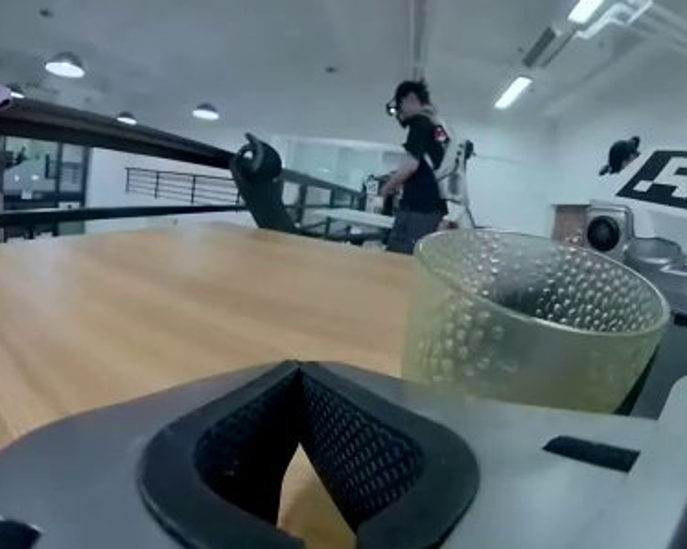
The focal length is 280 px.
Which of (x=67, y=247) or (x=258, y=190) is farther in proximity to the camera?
(x=258, y=190)

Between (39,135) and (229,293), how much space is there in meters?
0.557

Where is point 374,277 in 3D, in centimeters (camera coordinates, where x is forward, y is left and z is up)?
(55.0, -6.1, -0.6)

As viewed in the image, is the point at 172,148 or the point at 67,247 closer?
the point at 67,247

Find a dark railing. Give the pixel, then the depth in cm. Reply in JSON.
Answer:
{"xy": [122, 146], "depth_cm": 53.6}

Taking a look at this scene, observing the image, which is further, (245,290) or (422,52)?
(422,52)

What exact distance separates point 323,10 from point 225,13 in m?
1.361

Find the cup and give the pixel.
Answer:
(535, 319)

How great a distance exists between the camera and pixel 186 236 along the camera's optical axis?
57.3 cm

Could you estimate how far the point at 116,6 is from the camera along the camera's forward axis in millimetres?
1815

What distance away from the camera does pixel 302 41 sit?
3.312 metres

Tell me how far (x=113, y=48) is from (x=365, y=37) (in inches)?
166.39

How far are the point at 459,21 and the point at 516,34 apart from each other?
815 mm

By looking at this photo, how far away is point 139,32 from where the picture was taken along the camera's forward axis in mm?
2449

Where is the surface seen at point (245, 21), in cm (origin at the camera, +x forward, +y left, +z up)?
(271.8, 123.6, 350.8)

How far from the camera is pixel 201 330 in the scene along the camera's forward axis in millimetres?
234

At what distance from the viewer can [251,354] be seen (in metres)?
0.222

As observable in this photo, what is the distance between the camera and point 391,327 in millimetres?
334

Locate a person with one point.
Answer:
[419, 164]

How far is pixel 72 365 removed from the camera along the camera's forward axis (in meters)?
0.137
